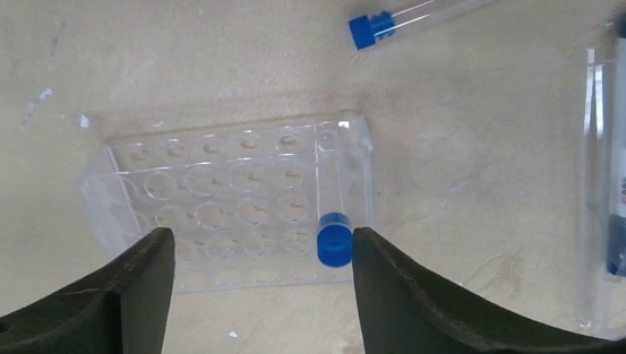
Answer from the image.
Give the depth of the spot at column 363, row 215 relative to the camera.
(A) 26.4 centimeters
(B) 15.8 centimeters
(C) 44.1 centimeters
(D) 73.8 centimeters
A
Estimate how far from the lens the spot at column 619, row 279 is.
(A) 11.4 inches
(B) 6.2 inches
A
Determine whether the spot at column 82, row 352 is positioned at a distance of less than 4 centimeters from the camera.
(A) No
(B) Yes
A
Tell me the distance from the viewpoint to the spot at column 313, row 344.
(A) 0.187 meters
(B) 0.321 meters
B
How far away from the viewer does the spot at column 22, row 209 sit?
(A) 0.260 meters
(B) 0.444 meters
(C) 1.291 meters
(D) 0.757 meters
A
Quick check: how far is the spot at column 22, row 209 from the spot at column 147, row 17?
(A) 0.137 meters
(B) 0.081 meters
A
